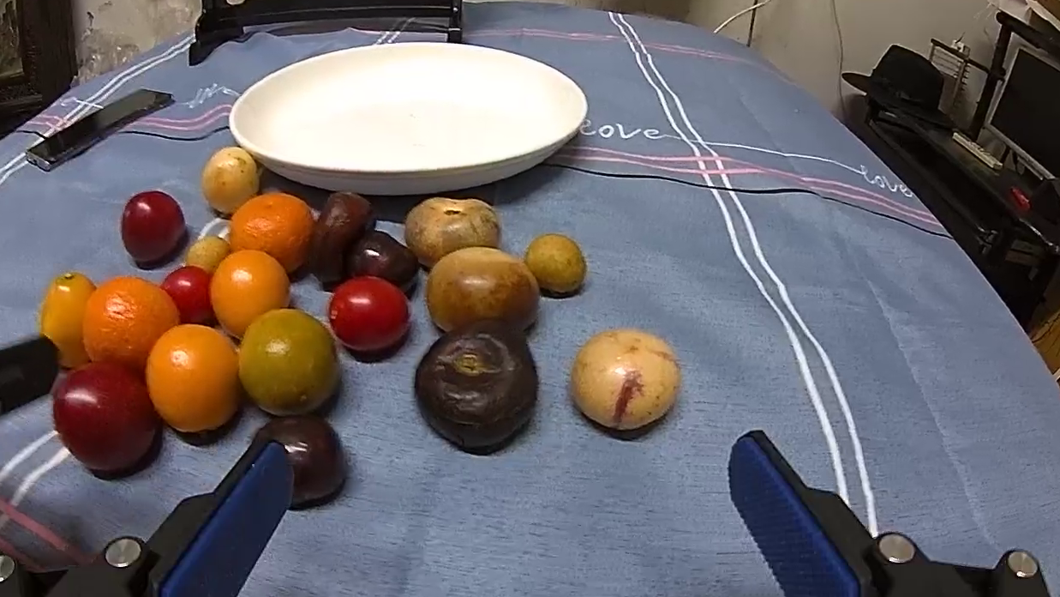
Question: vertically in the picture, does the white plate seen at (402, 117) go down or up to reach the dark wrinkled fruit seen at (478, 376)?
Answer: down

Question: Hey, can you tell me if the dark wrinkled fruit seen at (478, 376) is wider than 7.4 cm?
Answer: nope

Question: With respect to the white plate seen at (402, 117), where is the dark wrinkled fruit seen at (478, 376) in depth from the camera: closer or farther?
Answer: closer

